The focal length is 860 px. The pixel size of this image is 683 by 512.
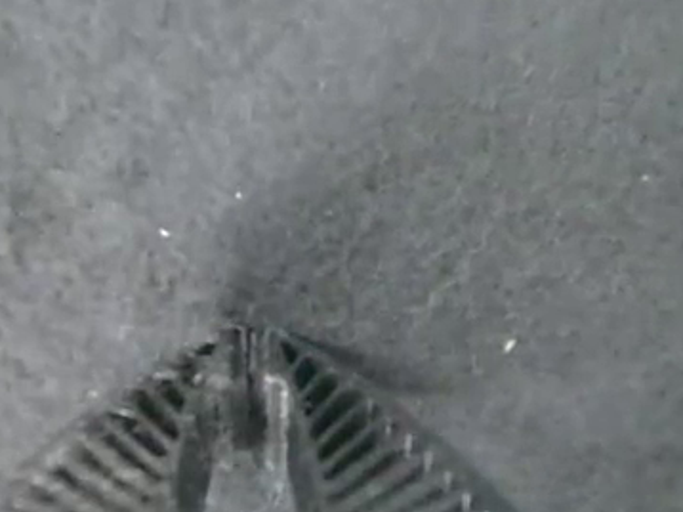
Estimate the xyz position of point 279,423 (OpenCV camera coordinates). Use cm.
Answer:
(-0.8, 2.2, 11.3)

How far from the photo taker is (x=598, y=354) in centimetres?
11.8

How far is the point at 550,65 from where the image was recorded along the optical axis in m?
0.103

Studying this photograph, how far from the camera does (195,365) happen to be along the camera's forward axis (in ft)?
0.367

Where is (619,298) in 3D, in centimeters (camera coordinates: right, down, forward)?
(3.6, 0.6, 11.5)

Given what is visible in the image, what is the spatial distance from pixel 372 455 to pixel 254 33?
0.051 metres

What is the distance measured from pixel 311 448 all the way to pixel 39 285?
1.68 inches

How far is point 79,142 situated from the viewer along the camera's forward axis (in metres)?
0.106

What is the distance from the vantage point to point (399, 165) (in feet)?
0.353

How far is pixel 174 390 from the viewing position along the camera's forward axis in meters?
0.108

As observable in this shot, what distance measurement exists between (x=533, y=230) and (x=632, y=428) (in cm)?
3.3

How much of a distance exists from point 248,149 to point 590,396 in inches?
2.26

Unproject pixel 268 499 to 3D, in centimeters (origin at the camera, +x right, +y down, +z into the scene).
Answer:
(-1.0, 3.4, 12.3)

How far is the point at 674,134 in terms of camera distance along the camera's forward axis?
0.107 meters

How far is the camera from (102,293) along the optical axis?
114mm

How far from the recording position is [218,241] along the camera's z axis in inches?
4.38

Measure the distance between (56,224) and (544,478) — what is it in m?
0.076

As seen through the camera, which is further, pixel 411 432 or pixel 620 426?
pixel 620 426

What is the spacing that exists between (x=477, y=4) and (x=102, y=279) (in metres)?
0.059
